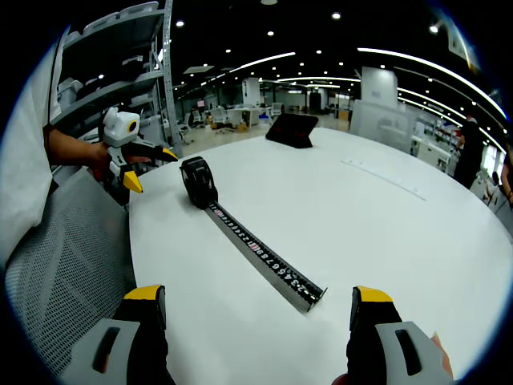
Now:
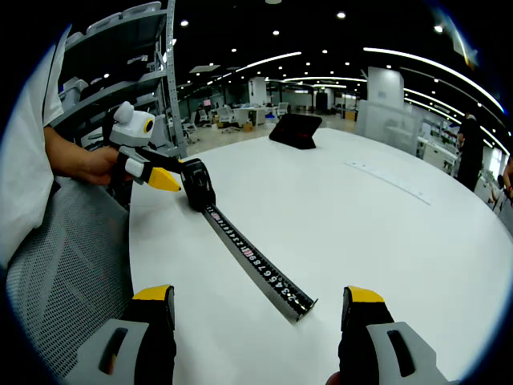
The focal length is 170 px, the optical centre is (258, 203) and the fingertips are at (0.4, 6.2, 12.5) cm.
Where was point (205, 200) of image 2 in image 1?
[207, 197]
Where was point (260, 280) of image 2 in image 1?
[269, 272]
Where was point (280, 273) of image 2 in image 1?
[288, 266]
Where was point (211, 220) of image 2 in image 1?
[214, 216]
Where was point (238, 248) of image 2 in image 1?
[244, 243]
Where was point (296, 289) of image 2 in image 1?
[305, 280]
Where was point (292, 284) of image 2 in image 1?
[301, 275]
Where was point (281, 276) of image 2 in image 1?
[290, 268]
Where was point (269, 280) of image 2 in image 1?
[278, 272]
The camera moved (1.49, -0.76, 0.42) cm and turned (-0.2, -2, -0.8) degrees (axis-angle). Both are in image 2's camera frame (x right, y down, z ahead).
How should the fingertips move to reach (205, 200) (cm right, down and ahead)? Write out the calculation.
Match in image 1: (207, 197)
Lens distortion: small
Corrected for the turn = (207, 197) rotated by (0.2, 2, 0.8) degrees = (213, 196)
Parallax in x = 213 - 205 = 8 px, too small to triangulate
Depth ≈ 29.7 cm
Right of the camera ≈ -9.6 cm
Down from the camera ≈ -0.6 cm
Offset = (right, down, depth) - fingertips = (-9.6, -0.6, 29.7) - (0.4, 6.2, 12.5) = (-10.0, -6.8, 17.2) cm
If I closed now, would that point be between the fingertips? no
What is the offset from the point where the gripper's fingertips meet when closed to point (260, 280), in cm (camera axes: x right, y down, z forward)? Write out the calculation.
Match in image 1: (269, 272)
Lens distortion: small
Corrected for the turn = (269, 272) rotated by (0.2, 2, 0.8) degrees = (274, 272)
Parallax in x = 274 - 260 = 14 px
Pixels from centre = 274 - 258 = 16 px
Depth = (focal length · move right - pixels from centre · move ahead) / parallax = (170 · 1.49 - 16 · 0.42) / 14 = (253.3 - 6.72) / 14 = 246.58 / 14 = 17.6 cm
Right of the camera ≈ 0.2 cm
Down from the camera ≈ 8.6 cm
Offset = (right, down, depth) - fingertips = (0.2, 8.6, 17.6) - (0.4, 6.2, 12.5) = (-0.2, 2.4, 5.1) cm
If I closed now, would that point be between the fingertips? no
